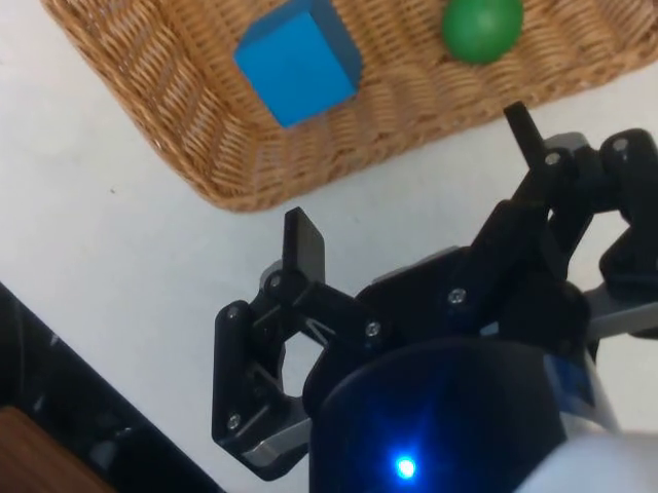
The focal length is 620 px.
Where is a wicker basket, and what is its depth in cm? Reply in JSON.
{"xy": [185, 112], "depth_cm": 39.0}
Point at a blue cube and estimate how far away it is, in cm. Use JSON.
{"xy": [299, 62], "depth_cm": 33.1}
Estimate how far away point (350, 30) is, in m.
0.37
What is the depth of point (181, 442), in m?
0.68
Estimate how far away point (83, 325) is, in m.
0.58
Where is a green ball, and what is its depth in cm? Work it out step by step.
Position in the image: (481, 27)
Edge pixels: (442, 32), (521, 32)
Size in pixels = 521 − 442 = 79 px
Actual size ≈ 4.1 cm
Distance = focal length × actual size / size in pixels = 620 × 4.1 / 79 = 32.2 cm
